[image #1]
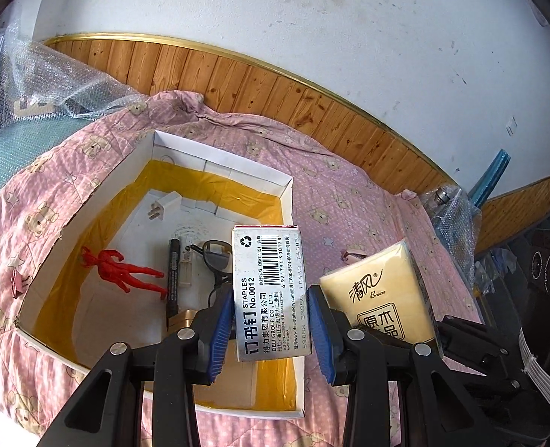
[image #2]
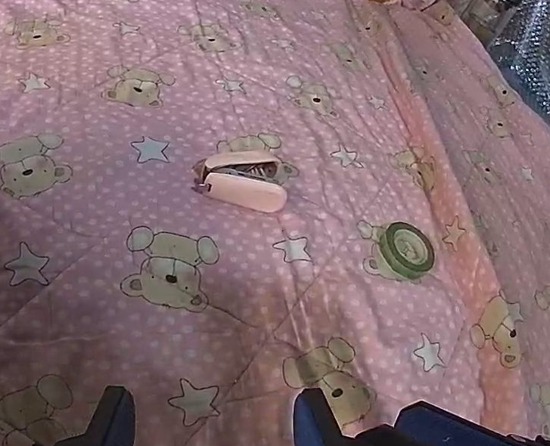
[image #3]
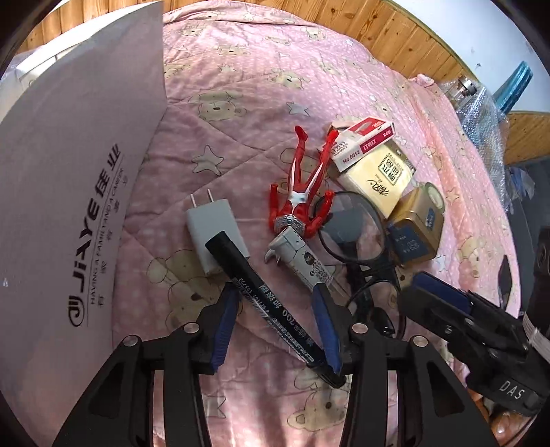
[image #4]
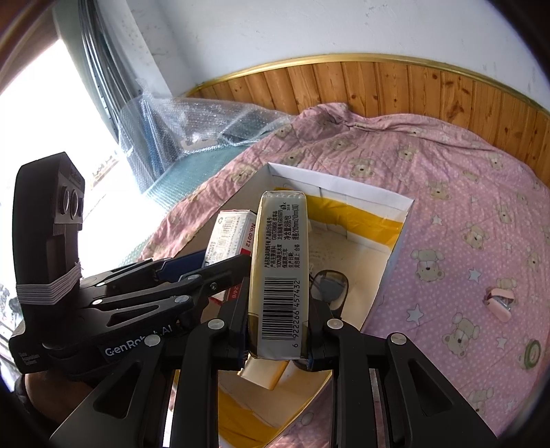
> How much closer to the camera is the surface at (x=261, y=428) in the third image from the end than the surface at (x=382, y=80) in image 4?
16 centimetres
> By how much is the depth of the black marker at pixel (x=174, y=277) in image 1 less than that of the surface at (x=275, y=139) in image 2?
12 centimetres
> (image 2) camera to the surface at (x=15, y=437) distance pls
19 centimetres
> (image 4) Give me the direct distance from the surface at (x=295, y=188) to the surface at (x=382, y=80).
42 centimetres
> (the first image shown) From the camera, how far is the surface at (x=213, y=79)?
57 centimetres
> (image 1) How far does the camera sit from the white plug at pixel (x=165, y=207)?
32 centimetres
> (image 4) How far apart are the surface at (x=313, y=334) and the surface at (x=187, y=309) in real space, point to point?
5 centimetres
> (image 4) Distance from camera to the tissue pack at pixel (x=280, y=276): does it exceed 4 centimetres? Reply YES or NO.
YES
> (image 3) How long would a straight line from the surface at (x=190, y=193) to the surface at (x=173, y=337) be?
11 centimetres
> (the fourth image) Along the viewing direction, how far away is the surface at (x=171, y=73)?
64 centimetres
